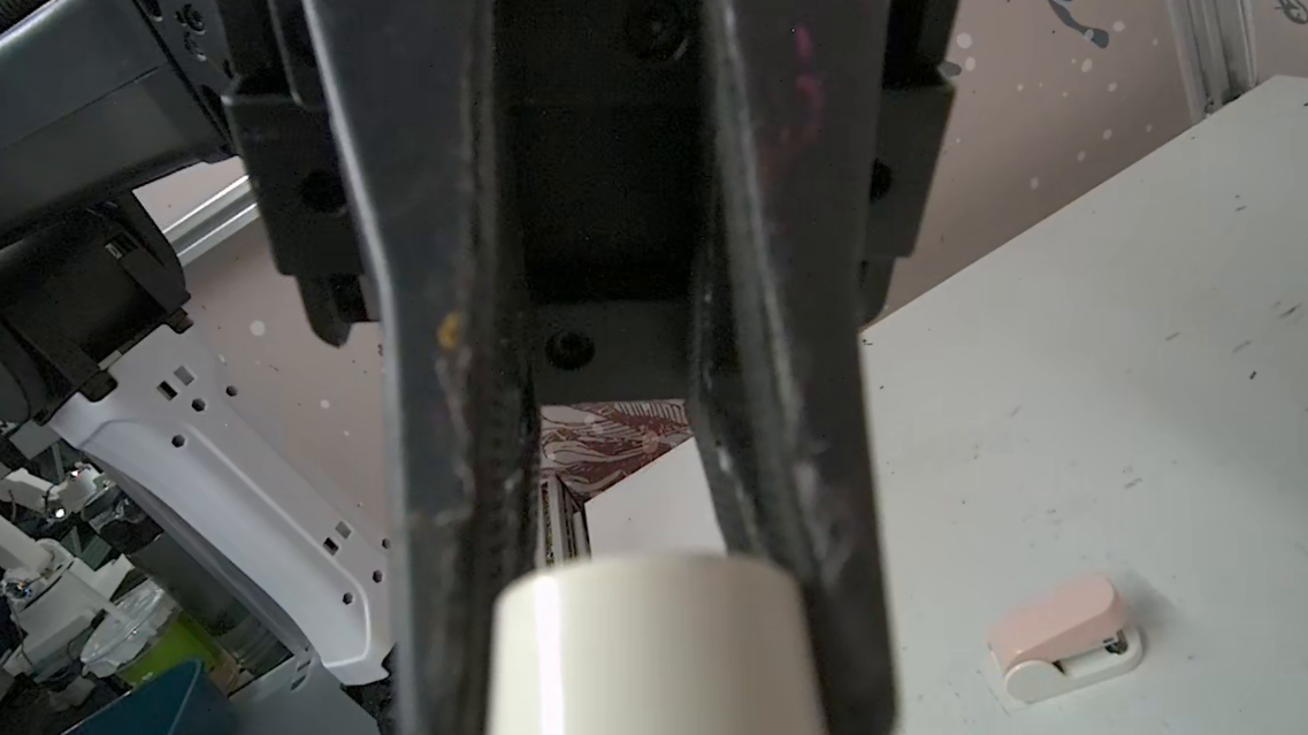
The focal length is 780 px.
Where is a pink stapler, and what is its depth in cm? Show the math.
Position in the image: (1066, 640)
Endpoints: (990, 665), (1127, 615)
Apparent size = sqrt((1127 - 990)^2 + (665 - 615)^2) = 146 px
True size ≈ 6.5 cm
Distance = focal length * true size / apparent size = 780 * 6.5 / 146 = 34.7 cm
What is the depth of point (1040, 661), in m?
0.369
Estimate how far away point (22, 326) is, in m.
0.318
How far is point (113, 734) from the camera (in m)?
0.737
